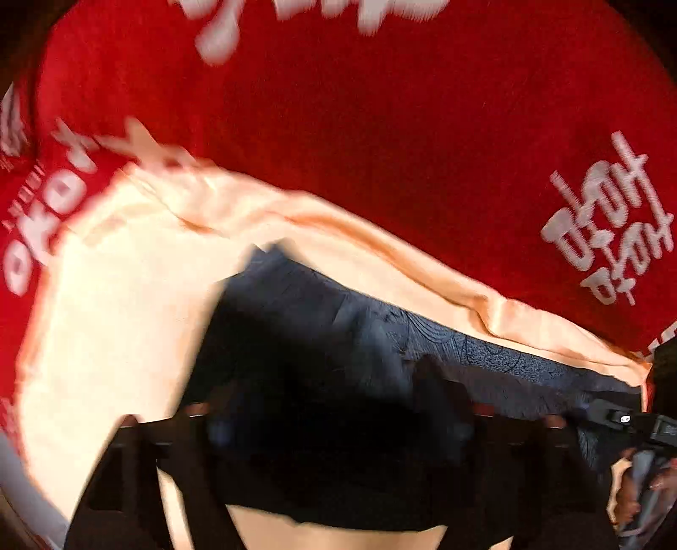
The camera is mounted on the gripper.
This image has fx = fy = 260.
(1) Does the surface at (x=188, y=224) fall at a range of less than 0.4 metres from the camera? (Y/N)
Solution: Y
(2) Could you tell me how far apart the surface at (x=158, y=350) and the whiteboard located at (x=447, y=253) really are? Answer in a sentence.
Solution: I don't see the whiteboard anywhere in the frame.
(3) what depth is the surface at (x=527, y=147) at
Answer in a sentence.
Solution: It's about 0.125 metres away.
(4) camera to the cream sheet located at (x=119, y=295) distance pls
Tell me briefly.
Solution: Roughly 0.165 metres from the viewpoint.
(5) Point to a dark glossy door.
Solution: This image doesn't seem to have a dark glossy door in it.
